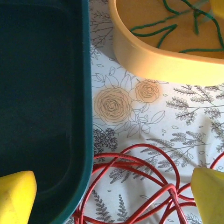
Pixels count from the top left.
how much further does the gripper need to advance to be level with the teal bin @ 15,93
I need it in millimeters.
101 mm
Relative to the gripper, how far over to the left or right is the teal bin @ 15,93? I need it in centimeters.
left: 9.7 cm
